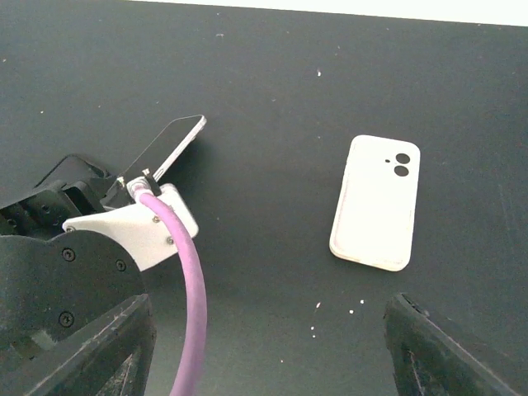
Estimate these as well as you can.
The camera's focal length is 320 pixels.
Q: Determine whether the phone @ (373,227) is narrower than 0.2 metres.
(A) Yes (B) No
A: (A)
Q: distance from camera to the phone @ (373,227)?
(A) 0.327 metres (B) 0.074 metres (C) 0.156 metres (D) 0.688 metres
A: (A)
